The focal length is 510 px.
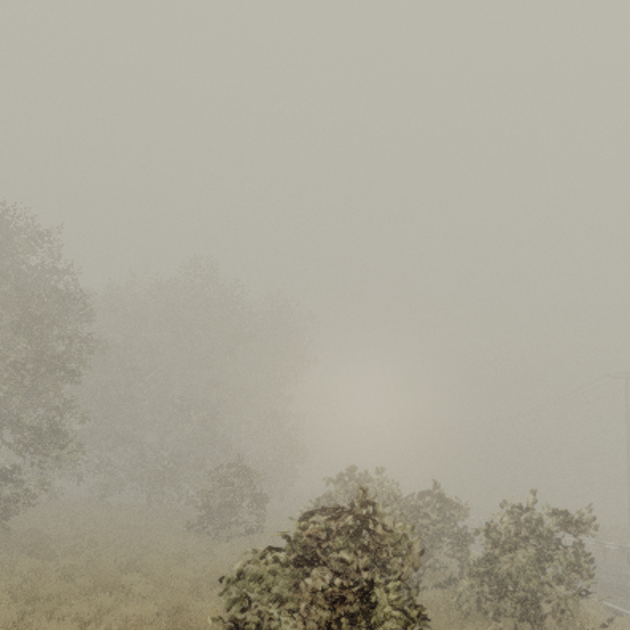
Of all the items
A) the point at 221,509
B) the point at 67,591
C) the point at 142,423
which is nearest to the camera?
the point at 67,591

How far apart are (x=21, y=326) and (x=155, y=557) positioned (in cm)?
835

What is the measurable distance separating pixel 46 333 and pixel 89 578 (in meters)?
8.14

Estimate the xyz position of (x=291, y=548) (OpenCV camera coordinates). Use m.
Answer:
(-0.32, 3.10, 6.64)

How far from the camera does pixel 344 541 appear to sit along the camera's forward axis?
6676 millimetres

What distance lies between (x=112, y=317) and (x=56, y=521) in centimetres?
1459

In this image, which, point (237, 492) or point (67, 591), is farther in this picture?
point (237, 492)

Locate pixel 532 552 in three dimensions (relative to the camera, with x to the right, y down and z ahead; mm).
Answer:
(4376, 4859, 10324)

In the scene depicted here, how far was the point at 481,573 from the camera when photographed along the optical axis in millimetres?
11092

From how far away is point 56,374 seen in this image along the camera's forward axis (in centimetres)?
1738

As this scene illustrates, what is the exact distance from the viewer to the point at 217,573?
1308 cm

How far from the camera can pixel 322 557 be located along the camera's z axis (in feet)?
22.1

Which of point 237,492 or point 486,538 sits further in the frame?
point 237,492

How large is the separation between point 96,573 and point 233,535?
10.1 metres

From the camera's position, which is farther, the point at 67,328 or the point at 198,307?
the point at 198,307

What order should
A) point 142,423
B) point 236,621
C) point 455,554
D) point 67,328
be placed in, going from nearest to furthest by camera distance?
point 236,621 < point 455,554 < point 67,328 < point 142,423

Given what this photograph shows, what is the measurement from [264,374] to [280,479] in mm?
9615

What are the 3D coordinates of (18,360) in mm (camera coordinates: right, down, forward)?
(-9746, 1540, 16393)

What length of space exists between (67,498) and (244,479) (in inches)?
789
